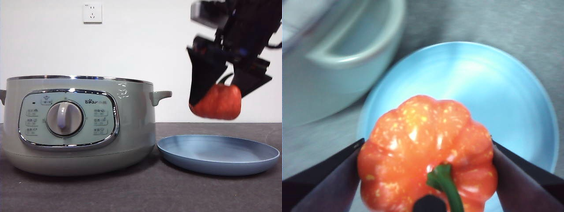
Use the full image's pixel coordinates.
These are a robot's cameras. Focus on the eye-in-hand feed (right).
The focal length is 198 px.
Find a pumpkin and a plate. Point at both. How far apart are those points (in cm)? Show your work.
Pumpkin: at (427, 150), depth ≈ 9.1 cm
Plate: at (511, 93), depth ≈ 23.0 cm
Offset across the image ≈ 10.4 cm
Depth offset = 23.0 - 9.1 = 13.9 cm
Total distance = √(offset across the image² + depth offset²) = √(10.4² + 13.9²) = 17.4 cm
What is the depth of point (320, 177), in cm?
8.2
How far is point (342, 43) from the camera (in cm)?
14.0
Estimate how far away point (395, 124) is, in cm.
9.8
